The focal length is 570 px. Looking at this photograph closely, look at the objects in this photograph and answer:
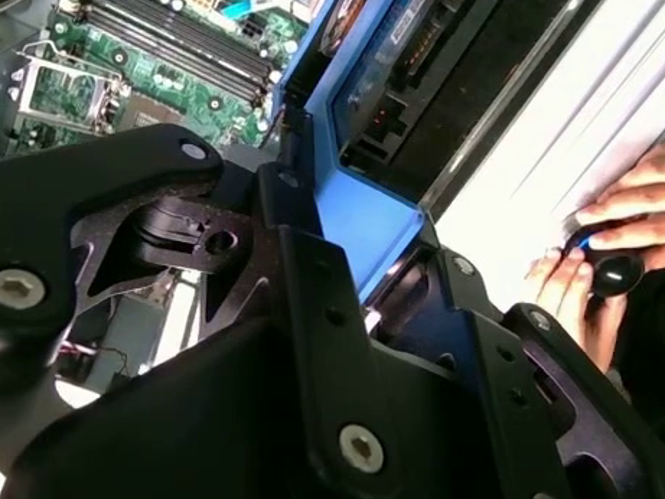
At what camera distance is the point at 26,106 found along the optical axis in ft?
1.264

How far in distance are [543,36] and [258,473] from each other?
10.3 cm

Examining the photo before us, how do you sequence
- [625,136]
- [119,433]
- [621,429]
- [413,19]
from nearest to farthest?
1. [119,433]
2. [621,429]
3. [413,19]
4. [625,136]

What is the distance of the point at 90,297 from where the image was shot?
0.096m

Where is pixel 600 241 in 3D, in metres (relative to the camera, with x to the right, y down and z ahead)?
(0.216, -0.007, 0.468)

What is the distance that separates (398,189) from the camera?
139 mm

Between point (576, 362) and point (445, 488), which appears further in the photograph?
point (576, 362)

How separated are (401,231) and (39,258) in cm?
8.5

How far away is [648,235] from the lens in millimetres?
443

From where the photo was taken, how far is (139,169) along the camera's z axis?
9.3 centimetres

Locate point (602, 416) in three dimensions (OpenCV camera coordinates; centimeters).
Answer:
(4.8, 3.0, 10.5)

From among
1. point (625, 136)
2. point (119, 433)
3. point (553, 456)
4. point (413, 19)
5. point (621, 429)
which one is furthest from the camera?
point (625, 136)

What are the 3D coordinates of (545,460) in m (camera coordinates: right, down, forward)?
(0.029, 0.029, 0.080)

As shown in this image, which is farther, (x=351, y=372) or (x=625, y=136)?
(x=625, y=136)

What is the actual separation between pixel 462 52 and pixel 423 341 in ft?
0.208

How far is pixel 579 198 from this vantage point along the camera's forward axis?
489mm

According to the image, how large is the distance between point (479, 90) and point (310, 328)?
76 mm

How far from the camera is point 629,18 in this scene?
0.408 meters

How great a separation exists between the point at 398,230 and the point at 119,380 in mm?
299

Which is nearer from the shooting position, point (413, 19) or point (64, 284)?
point (64, 284)

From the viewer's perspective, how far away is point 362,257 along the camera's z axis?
0.141 metres

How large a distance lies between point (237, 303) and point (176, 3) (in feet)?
1.063

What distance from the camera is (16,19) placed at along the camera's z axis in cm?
38.4
